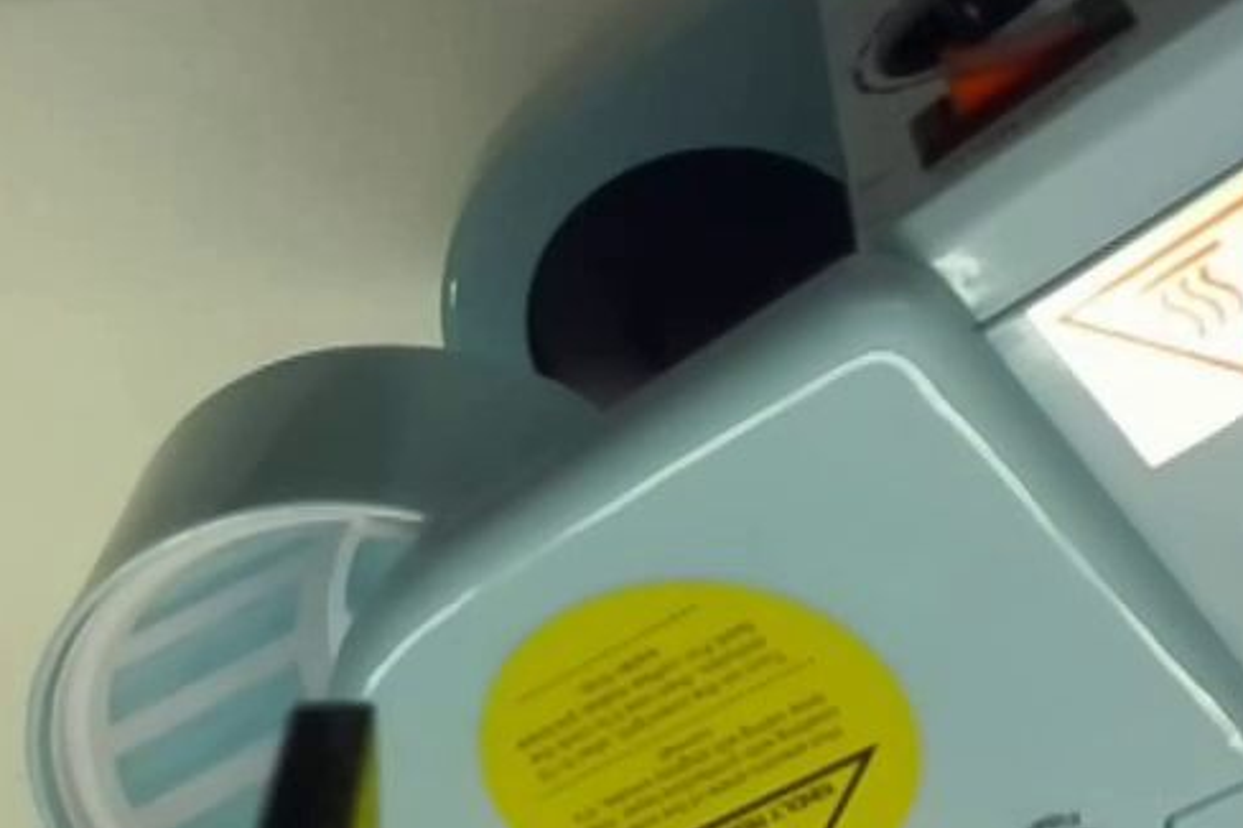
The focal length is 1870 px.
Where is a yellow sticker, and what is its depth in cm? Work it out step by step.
Pixel: (699, 735)
Opposite edges: (482, 751), (918, 751)
Size in the image = 918 - 482 = 436 px
Real size ≈ 6.6 cm
Distance = focal length × real size / size in the image = 1870 × 6.6 / 436 = 28.3 cm
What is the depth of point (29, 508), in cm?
51.4
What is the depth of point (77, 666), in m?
0.309
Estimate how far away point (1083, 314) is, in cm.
24.3
